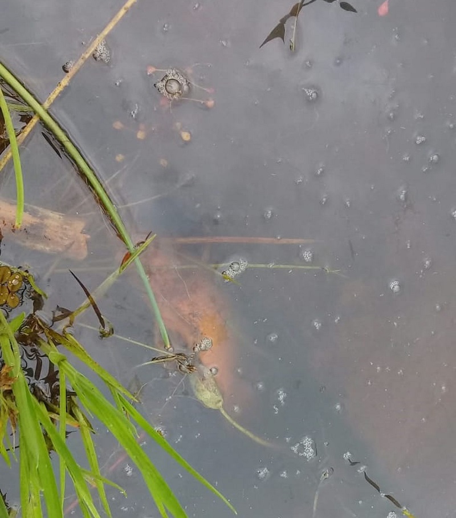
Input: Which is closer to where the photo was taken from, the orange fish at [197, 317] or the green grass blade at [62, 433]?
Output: The green grass blade is nearer the lens.
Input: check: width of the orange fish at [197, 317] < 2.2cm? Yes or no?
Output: no
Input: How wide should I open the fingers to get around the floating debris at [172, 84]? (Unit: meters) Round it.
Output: 0.02m
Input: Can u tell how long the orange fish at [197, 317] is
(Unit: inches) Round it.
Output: 5in end to end.
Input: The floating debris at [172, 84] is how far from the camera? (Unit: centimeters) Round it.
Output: About 47cm.
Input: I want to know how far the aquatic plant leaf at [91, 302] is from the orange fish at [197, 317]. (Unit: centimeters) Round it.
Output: My estimate is 7cm.
